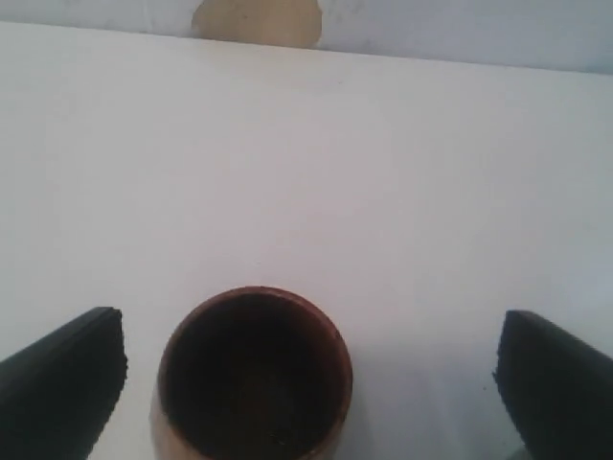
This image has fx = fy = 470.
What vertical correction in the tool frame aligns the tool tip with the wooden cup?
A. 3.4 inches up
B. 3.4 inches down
B. 3.4 inches down
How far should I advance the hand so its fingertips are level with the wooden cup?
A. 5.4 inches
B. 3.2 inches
B. 3.2 inches
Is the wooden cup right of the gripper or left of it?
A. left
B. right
A. left
